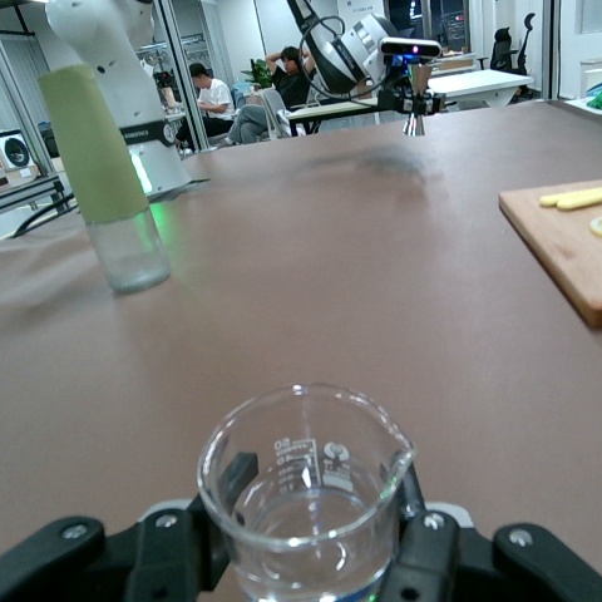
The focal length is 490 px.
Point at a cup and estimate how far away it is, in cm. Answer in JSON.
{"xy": [307, 526], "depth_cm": 15.2}
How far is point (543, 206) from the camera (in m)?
0.547
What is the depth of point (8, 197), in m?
1.642
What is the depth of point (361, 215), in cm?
69.4
